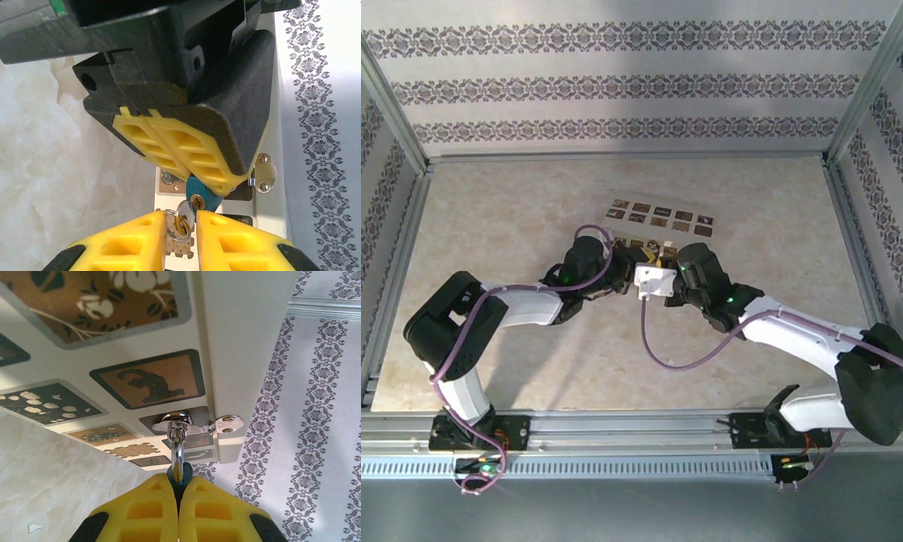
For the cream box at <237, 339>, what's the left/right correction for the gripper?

right: 0.5 inches

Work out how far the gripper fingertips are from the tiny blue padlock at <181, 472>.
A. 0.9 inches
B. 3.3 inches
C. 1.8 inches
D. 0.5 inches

D

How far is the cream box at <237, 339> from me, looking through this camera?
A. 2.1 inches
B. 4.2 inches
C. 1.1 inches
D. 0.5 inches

A

